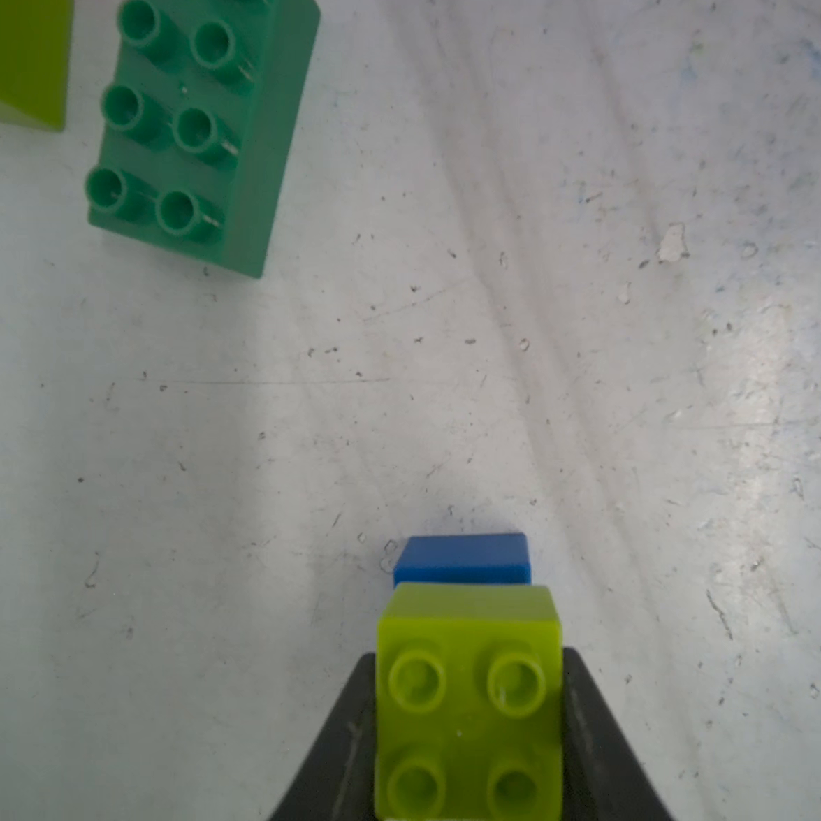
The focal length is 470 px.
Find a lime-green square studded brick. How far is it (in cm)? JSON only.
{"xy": [467, 641], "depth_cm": 7.4}
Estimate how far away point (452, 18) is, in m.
0.108
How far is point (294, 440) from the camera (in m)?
0.118
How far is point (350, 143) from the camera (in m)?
0.111
